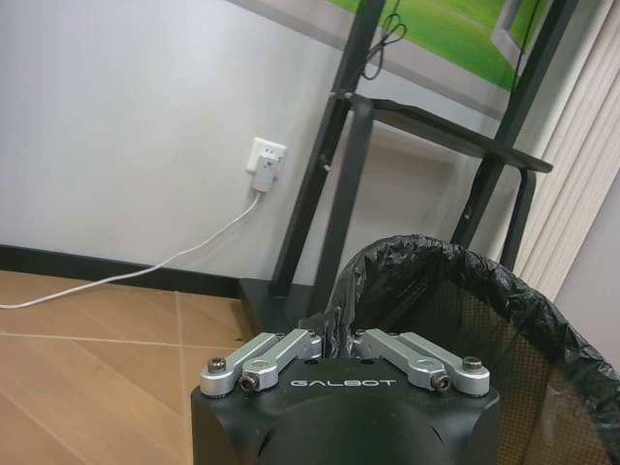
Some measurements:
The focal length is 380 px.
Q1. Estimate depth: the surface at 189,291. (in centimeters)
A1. 100.9

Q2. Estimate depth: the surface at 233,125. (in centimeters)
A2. 90.3

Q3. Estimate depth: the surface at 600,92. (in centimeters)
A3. 106.0

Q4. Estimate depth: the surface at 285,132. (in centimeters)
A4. 94.9

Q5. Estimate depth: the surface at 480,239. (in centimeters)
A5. 118.4

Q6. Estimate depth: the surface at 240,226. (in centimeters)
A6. 99.8

